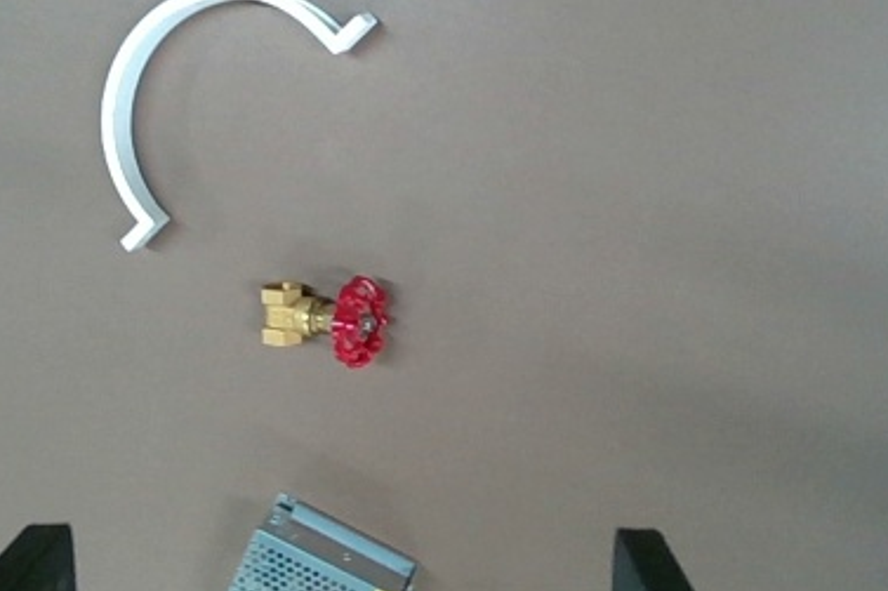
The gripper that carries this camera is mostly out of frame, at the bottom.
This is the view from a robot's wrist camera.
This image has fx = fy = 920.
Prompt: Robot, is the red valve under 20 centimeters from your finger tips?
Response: no

